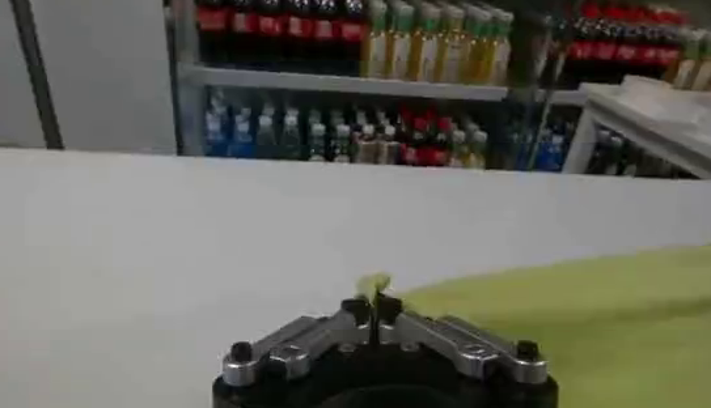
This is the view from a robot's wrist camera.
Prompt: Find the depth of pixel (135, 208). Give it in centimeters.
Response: It's 39.5 centimeters away.

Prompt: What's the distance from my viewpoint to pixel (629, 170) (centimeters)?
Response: 141.6 centimeters, roughly.

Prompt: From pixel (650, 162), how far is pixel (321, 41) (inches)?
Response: The distance is about 43.6 inches.

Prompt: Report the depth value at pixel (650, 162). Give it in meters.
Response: Roughly 1.398 meters from the viewpoint.

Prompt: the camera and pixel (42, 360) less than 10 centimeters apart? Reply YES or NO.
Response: NO

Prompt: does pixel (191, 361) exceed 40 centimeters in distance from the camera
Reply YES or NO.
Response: NO

